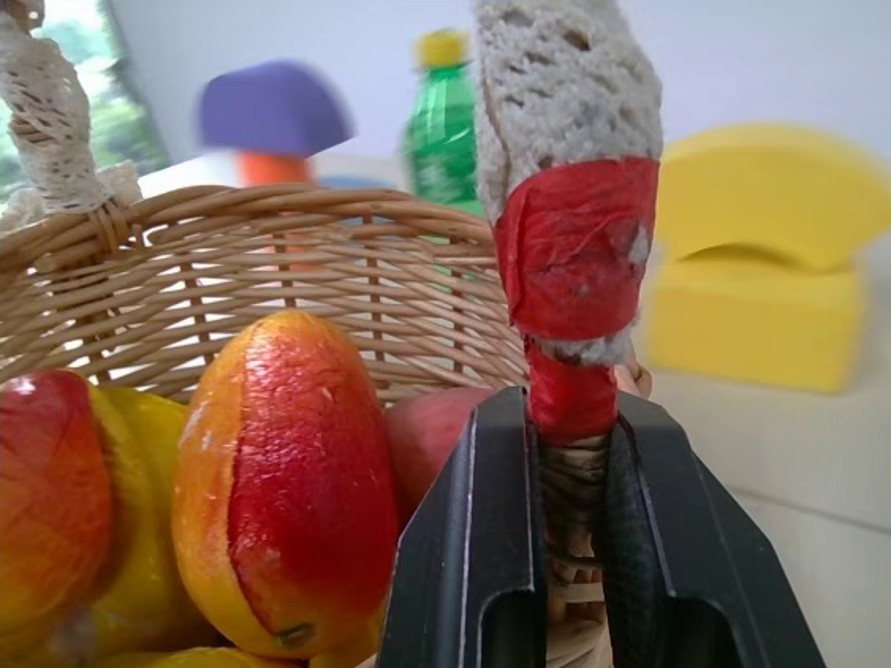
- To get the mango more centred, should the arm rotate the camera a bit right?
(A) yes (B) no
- (B)
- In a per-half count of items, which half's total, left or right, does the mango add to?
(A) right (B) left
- (B)
